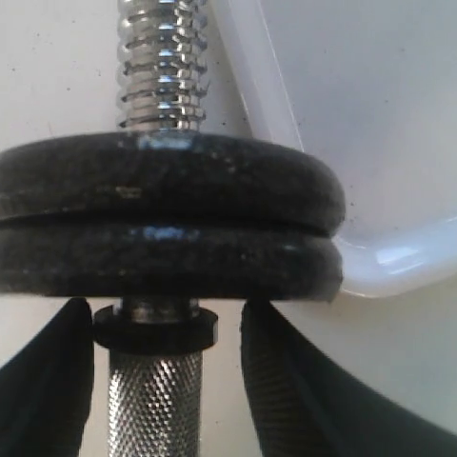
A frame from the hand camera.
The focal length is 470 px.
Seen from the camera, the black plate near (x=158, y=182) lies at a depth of 7.4 cm.
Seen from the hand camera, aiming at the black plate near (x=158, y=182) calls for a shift up.
